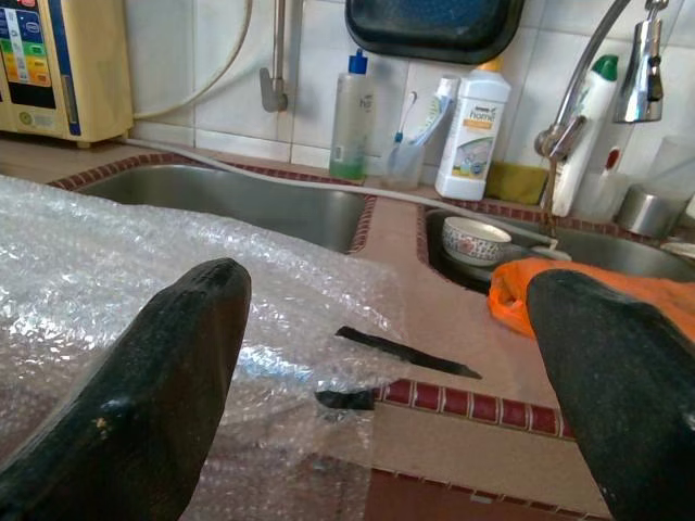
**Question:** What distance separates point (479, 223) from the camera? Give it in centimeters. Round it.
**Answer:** Around 68 centimeters.

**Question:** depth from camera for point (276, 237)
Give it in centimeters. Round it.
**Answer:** I'd say 41 centimeters.

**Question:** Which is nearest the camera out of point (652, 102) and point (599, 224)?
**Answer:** Point (652, 102) sits closer.

